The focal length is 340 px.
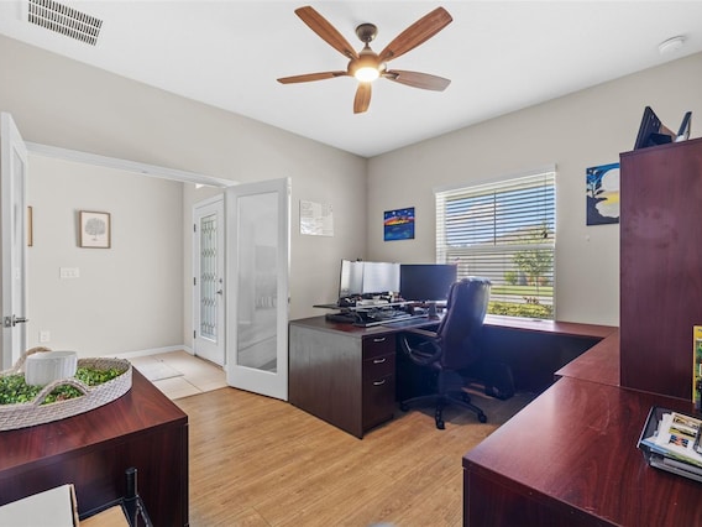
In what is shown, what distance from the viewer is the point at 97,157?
2.67 metres

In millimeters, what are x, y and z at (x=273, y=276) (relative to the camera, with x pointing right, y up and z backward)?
(-743, -126, -3371)

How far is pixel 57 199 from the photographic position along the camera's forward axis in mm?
4351

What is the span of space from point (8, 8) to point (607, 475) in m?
3.50

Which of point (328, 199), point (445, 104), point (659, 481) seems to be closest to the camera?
point (659, 481)

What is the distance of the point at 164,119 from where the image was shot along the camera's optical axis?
3007 mm

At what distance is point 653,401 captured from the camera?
110cm

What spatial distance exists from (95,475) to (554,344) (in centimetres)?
314

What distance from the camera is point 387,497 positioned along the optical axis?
6.11 feet

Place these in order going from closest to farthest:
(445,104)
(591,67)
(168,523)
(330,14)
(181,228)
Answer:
1. (168,523)
2. (330,14)
3. (591,67)
4. (445,104)
5. (181,228)

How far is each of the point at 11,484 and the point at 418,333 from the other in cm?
239

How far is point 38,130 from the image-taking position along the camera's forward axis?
2.46 m

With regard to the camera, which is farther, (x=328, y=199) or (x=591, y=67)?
(x=328, y=199)

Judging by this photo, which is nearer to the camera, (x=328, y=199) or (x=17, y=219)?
(x=17, y=219)

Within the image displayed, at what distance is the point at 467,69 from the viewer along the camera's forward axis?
2575mm

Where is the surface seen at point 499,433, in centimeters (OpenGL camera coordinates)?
(41, -46, -92)

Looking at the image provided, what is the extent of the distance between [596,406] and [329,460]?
1.68 m

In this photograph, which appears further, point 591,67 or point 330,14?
point 591,67

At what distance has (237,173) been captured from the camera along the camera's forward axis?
3462mm

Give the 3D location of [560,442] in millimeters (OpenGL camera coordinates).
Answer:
(537, -457, -865)

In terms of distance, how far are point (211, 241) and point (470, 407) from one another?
371 centimetres

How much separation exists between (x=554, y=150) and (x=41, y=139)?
400cm

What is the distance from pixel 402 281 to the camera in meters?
3.63
